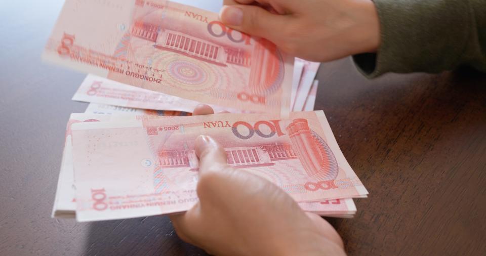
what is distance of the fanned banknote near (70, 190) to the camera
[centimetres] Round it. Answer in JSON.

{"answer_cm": 32}

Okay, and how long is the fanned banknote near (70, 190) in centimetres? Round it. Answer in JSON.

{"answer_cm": 16}

